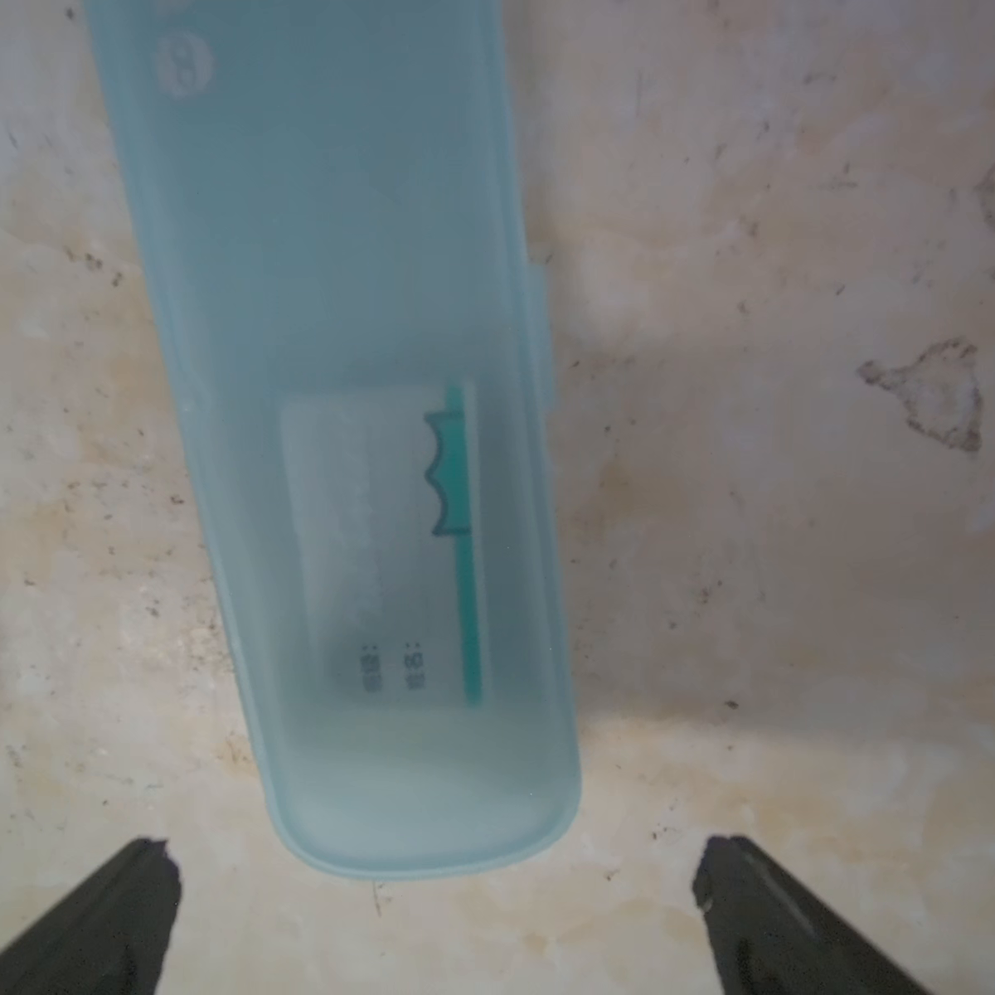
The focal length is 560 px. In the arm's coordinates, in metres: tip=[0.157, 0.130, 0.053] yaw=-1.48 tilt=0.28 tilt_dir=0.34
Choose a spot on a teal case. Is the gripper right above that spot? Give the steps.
Teal case: pixel (313, 122)
Where the gripper would land: (455, 704)
Gap right in the image: about -0.029 m
Gap up in the image: about 0.118 m
Image right, in the arm's axes = (cos(yaw), sin(yaw)) = (cos(-1.48), sin(-1.48)) = (0.091, -0.996)
Image up, in the arm's axes = (-sin(yaw), cos(yaw)) = (0.996, 0.091)
Move = gap right * image right + gap up * image up = -0.029 * (0.091, -0.996) + 0.118 * (0.996, 0.091) = (0.115, 0.040) m
New position = tip + move = (0.157, 0.130) + (0.115, 0.040) = (0.272, 0.170) m
Distance to move = sqrt(0.115^2 + 0.040^2) = 0.122 m
Lined up (within 0.02 m)? 0.122 >= 0.02, so no
